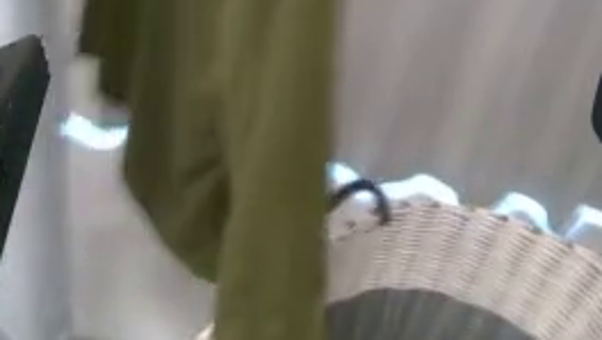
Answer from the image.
**Question:** Quick one: point [575, 309] nearer the lens than point [589, 217]? (yes/no)
**Answer:** yes

**Question:** Can you tell how far point [153, 325] is from the camera in cm?
**Answer:** 122.1cm

**Question:** Can you tell me which is farther away, point [188, 78] or point [347, 268]?
**Answer:** point [347, 268]

